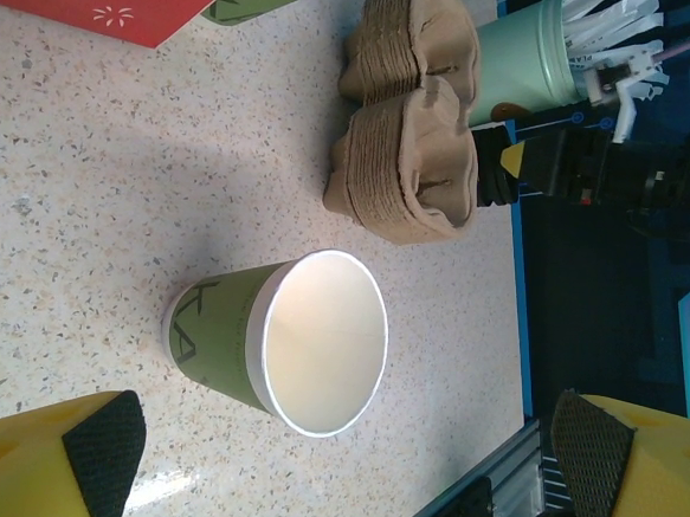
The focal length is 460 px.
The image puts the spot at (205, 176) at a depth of 0.30 metres.
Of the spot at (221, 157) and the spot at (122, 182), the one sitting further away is the spot at (221, 157).
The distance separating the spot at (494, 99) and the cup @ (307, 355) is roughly 0.35 metres.
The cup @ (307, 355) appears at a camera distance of 0.27 metres.
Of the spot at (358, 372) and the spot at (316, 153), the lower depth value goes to the spot at (358, 372).
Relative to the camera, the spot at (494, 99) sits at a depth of 0.47 metres.
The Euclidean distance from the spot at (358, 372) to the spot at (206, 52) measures 0.23 metres.
